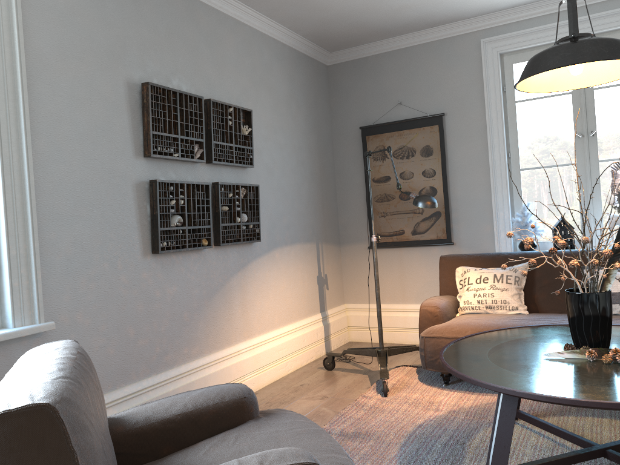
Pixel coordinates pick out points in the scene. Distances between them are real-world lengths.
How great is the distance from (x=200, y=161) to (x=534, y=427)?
240 centimetres

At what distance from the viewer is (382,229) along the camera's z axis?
4928mm

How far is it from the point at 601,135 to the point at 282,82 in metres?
2.52

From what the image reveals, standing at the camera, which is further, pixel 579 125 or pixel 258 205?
pixel 579 125

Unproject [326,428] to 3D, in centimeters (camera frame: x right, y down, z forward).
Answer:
(8, 105, 282)

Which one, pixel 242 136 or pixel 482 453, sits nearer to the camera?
pixel 482 453

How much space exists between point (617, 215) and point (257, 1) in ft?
9.89

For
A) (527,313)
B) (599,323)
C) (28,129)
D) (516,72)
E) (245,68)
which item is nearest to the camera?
(599,323)

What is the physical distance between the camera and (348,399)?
11.2 feet

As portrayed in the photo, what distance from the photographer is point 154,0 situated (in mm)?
3165

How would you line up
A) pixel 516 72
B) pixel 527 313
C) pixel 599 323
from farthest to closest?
pixel 516 72
pixel 527 313
pixel 599 323

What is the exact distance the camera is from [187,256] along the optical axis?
327 centimetres

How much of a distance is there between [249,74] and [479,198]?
2147mm

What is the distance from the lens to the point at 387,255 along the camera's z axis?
494 centimetres

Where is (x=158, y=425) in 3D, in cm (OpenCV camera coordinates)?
(-51, 66, 180)

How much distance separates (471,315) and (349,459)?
7.58 ft

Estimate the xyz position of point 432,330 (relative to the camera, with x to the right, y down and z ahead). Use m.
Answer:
(0.79, 0.66, 3.48)

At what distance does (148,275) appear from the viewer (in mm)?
2985

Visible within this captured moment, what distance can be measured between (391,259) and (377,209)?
1.57 feet

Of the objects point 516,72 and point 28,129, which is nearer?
point 28,129

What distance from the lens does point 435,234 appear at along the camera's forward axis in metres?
4.69

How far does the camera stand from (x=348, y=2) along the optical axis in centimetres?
393

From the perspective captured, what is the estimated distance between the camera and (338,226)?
5149 mm
